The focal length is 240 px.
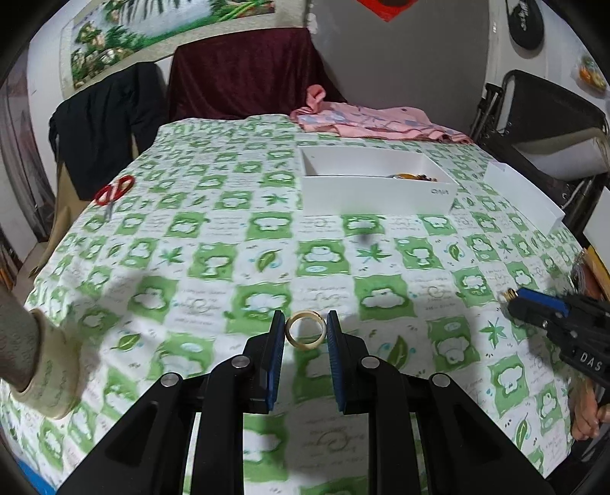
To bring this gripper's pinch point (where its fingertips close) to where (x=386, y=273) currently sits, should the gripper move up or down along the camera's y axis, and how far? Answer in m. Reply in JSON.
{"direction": "up", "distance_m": 0.023}

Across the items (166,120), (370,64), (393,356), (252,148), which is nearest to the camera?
(393,356)

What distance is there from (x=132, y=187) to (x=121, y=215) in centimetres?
9.4

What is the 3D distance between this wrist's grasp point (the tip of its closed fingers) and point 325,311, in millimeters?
34

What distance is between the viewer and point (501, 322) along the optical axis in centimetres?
14.7

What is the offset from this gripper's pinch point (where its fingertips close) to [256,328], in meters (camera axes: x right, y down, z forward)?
(-0.033, 0.012, 0.021)

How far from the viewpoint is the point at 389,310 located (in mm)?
162

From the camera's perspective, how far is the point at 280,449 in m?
0.097

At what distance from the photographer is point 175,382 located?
6.4 cm

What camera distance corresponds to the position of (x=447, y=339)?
0.142 metres

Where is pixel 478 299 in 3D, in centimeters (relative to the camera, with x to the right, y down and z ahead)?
(15.4, 3.6, 16.6)

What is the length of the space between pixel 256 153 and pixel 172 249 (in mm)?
245

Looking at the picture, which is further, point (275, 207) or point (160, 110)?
point (160, 110)

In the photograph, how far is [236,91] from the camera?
0.523m

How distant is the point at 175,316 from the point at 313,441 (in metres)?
0.129

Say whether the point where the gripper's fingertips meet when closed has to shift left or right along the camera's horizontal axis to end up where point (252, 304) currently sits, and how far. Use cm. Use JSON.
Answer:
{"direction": "left", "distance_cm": 3.9}

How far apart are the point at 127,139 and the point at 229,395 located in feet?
3.118

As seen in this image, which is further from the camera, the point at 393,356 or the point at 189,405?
the point at 393,356

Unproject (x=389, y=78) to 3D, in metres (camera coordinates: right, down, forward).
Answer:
(0.316, -0.684, 0.649)

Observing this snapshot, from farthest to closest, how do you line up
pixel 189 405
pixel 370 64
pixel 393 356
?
pixel 370 64 → pixel 393 356 → pixel 189 405

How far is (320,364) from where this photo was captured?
5.29 inches

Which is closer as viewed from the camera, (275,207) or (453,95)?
(275,207)

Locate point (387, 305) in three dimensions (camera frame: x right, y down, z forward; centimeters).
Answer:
(6.1, 3.4, 16.6)

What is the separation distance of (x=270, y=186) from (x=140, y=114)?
0.742 m

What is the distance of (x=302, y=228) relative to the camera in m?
0.227

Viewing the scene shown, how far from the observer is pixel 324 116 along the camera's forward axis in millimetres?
507

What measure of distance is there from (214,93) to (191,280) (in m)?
0.628
